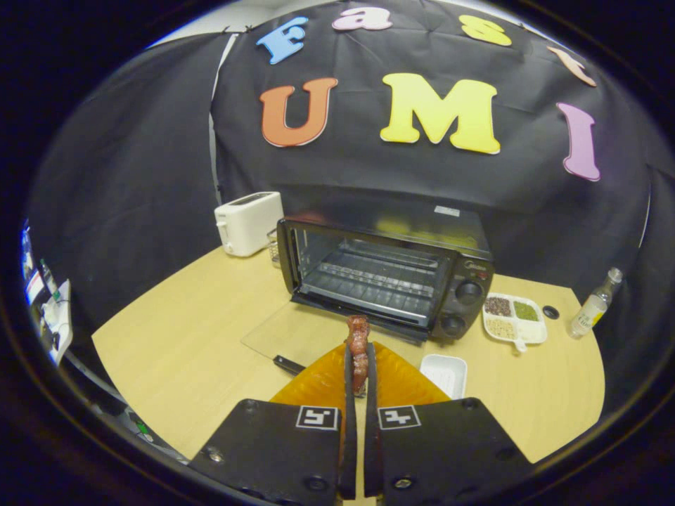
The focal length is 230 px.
**Question:** Who is nearer to the camera, the small white tray at (445, 372) or the small dark cap at (550, 312)?
**Answer:** I'd say the small white tray.

**Question:** What depth does the camera see the table at (186, 344) at?
**Answer:** Estimated at 13.4 in.

**Question:** Depth to point (294, 329), please.
**Answer:** Estimated at 15.3 in.

**Question:** Which is closer to where the photo was taken from, the dark door handle at (289, 364) or the orange plate at (397, 383)?
**Answer:** It's the orange plate.

